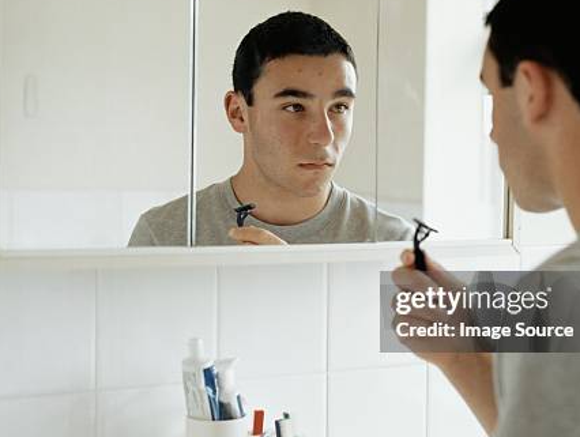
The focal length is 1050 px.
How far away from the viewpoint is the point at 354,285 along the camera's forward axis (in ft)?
4.93

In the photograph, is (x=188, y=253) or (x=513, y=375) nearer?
(x=513, y=375)

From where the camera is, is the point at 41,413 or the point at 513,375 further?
the point at 41,413

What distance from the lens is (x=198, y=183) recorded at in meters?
1.27

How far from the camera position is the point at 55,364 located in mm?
1317

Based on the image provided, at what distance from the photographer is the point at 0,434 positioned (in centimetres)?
129

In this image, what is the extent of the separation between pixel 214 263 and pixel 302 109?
23cm

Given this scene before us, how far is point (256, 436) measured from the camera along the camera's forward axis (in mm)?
1368

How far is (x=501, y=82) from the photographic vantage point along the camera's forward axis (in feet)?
3.24

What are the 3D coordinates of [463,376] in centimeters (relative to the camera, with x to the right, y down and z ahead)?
(18, 17, 111)

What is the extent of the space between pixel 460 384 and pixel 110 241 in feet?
1.41

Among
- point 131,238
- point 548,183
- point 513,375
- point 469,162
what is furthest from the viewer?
point 469,162

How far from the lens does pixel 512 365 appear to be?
32.4 inches

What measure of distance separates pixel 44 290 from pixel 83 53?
30 cm

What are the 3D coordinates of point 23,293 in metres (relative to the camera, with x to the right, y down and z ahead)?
(-0.33, 0.09, 1.29)

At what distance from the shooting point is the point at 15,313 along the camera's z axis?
1.29m

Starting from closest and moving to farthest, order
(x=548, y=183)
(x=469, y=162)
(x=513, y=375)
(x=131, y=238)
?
(x=513, y=375)
(x=548, y=183)
(x=131, y=238)
(x=469, y=162)

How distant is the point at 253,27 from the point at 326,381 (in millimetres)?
514

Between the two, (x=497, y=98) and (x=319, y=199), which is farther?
(x=319, y=199)

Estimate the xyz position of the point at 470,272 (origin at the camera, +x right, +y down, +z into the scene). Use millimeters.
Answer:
(270, 81, 1572)

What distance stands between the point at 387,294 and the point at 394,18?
15.6 inches

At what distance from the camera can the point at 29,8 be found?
1.17 metres

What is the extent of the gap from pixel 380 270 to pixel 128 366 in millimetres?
391
